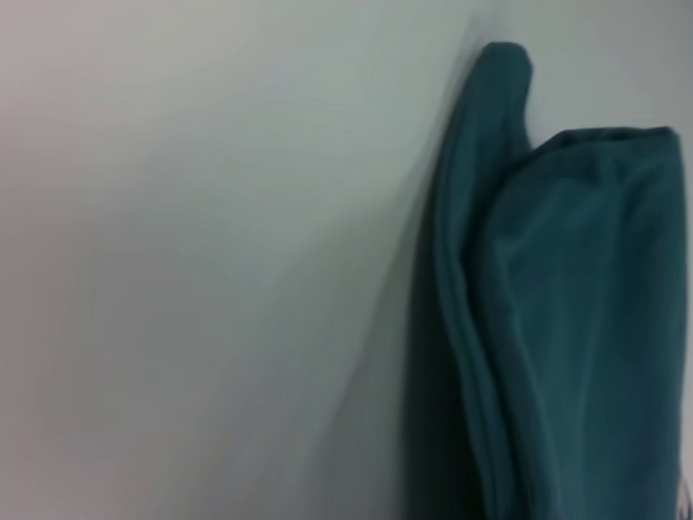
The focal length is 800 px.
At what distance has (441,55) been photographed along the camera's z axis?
0.257 m

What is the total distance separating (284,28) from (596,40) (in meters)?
0.299

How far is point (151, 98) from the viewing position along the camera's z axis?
14.6 centimetres

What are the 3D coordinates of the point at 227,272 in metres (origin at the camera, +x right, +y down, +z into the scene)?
(-0.024, 0.002, 0.160)

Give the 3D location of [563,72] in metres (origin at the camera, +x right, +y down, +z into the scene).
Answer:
(0.100, -0.087, 0.373)

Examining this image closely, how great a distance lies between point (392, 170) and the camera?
22.2 cm

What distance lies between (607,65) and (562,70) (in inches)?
3.55

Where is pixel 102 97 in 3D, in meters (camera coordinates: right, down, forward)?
(-0.040, -0.027, 0.134)

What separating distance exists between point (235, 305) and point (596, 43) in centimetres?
33.7

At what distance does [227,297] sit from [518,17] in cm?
21.7

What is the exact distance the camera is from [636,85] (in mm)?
508

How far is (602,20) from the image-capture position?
44.5 centimetres

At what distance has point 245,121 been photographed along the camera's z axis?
0.167 meters

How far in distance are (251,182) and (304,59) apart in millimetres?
38

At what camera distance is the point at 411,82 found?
0.774ft

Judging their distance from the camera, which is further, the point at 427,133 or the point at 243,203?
the point at 427,133

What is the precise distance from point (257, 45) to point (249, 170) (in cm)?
2.8

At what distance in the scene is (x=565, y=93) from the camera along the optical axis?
1.223 feet

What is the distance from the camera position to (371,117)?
0.213 meters
